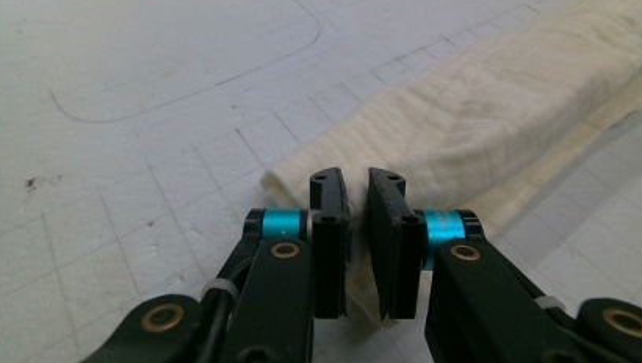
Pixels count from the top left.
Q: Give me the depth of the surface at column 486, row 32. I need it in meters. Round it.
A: Depth: 0.21 meters.
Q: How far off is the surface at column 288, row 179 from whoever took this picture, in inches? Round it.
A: About 5 inches.
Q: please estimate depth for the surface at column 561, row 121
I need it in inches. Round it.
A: Close to 6 inches.
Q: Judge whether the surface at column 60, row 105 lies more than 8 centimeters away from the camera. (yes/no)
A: yes
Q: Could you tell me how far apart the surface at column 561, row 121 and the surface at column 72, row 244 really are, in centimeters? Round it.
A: Just about 20 centimeters.
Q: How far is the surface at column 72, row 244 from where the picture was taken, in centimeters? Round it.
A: Its depth is about 12 centimeters.
